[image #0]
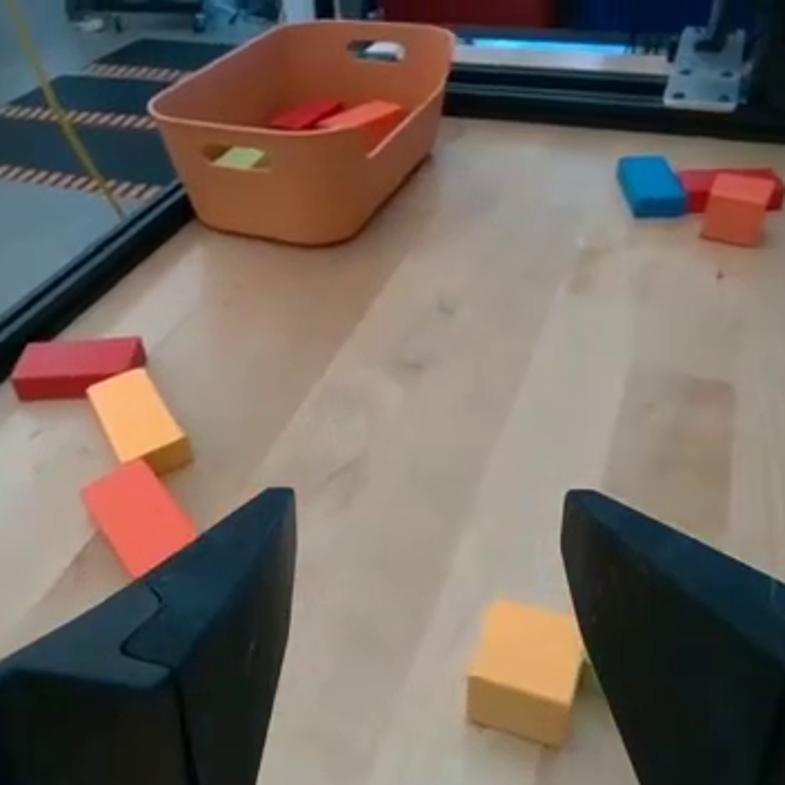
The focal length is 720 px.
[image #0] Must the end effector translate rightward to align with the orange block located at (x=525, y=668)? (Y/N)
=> Y.
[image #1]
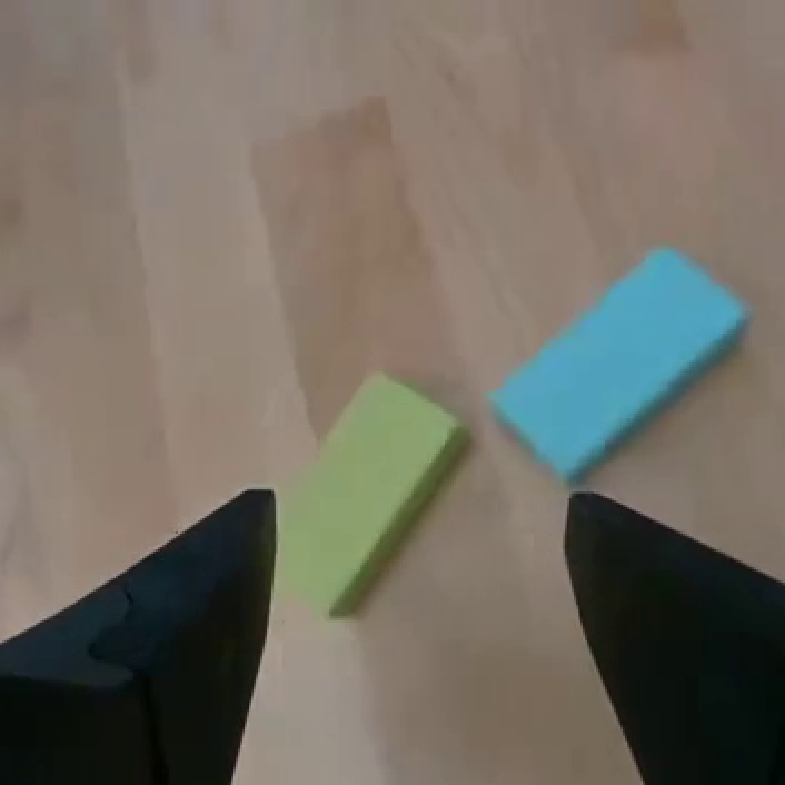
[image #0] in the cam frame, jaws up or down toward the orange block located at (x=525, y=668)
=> down
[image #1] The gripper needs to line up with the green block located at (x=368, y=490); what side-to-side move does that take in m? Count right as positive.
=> -0.009
